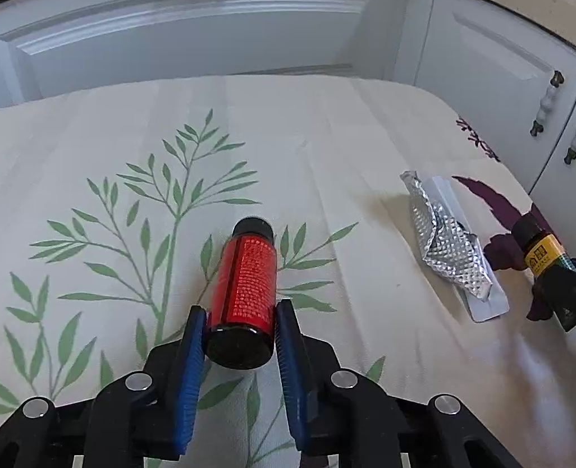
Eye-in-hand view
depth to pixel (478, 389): 127mm.
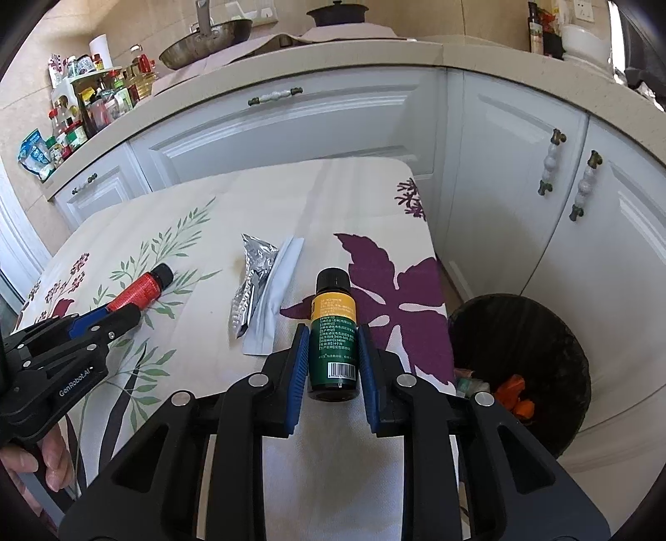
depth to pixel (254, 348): 145mm.
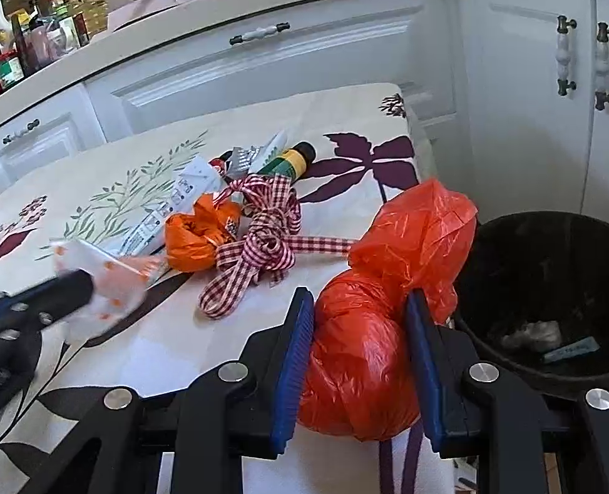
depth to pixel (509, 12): 493mm.
